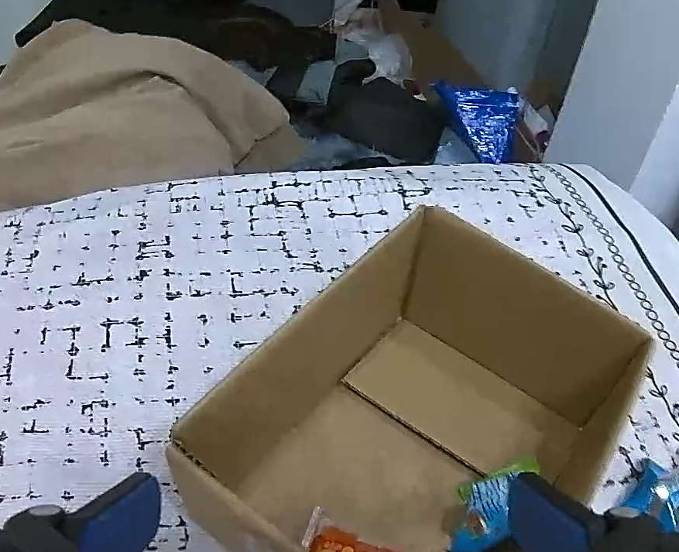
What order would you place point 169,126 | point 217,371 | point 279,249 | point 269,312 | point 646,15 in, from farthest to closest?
point 646,15 > point 169,126 > point 279,249 > point 269,312 > point 217,371

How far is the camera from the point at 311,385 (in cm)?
31.1

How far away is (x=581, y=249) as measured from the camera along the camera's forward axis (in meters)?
0.470

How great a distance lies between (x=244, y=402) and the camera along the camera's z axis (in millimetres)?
252

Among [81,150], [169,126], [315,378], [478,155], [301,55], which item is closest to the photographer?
[315,378]

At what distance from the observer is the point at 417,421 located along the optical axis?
330 mm

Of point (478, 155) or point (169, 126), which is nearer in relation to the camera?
point (169, 126)

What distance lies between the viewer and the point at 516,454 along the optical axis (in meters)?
0.319

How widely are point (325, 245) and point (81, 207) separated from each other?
20.9 cm

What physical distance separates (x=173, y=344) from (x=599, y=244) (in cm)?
36.5

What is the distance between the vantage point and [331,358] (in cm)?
31.7

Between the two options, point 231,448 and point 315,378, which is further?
point 315,378

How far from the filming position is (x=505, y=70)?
1.324 metres

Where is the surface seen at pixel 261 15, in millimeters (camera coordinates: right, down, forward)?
(-210, -721, 1461)

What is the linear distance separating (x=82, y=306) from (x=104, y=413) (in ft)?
0.290

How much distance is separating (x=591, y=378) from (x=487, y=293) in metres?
0.080

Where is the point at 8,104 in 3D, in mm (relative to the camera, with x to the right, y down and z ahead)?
(-464, -255, 695)

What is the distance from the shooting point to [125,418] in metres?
0.312

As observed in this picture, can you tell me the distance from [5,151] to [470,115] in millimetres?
886

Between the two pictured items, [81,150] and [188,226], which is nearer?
[188,226]

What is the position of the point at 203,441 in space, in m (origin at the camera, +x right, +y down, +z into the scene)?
(-0.059, 0.070, 0.236)

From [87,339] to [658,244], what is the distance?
49.2cm

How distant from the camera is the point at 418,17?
175.5 cm
